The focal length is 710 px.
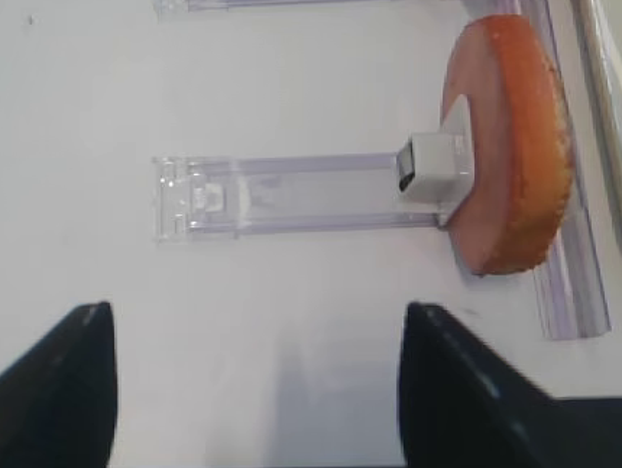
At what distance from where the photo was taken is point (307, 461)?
0.954 ft

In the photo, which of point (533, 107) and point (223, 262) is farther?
point (223, 262)

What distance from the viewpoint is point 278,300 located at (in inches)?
11.99

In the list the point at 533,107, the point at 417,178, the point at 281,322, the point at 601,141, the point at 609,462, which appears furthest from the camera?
the point at 601,141

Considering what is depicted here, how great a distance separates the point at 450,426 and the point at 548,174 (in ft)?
0.473

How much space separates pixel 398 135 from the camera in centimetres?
32.5

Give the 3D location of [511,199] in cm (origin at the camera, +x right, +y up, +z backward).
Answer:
(6.3, 1.1, -23.2)

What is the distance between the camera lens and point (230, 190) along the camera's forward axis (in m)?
0.314

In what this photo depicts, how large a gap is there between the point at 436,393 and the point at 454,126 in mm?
190

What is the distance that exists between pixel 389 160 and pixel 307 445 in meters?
0.126

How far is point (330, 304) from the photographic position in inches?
12.02

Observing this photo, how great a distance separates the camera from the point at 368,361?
30.1cm

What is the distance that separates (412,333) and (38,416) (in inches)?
2.22

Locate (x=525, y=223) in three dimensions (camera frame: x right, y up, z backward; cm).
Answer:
(6.8, 0.4, -23.4)

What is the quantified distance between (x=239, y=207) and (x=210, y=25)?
0.093 m

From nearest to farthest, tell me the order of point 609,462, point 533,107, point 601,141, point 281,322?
point 609,462
point 533,107
point 281,322
point 601,141

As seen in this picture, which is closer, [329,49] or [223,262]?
[223,262]

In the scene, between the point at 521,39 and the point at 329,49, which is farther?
the point at 329,49

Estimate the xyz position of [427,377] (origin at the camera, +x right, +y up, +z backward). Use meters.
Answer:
(0.017, -0.020, -0.107)

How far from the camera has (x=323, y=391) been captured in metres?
0.297

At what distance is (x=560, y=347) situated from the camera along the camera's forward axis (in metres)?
0.308

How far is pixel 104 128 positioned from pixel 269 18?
9.5 cm

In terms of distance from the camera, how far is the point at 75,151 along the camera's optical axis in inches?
12.41
